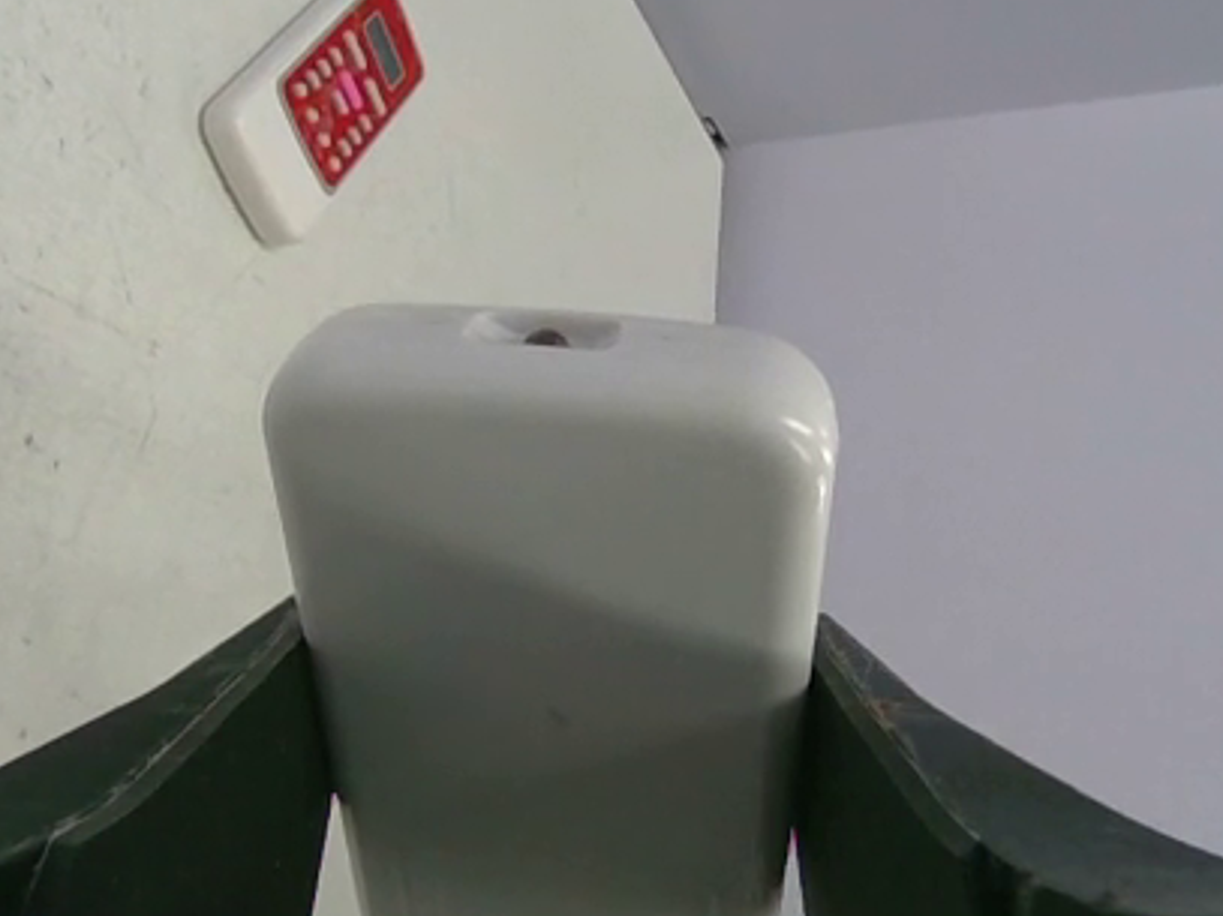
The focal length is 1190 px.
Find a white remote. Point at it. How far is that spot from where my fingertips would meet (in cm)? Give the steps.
Where the fingertips would meet: at (561, 630), depth ≈ 14.9 cm
White remote: at (557, 518), depth ≈ 11.0 cm
Forward = object depth − fingertip depth = 11.0 − 14.9 = -3.9 cm
Right of the fingertips ≈ 0.1 cm
Down from the fingertips ≈ -1.5 cm
Straight-line distance = √(forward² + right² + down²) = √((-3.9)² + 0.1² + (-1.5)²) = 4.2 cm
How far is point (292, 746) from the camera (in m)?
0.121
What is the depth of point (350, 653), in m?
0.124
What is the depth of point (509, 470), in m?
0.108
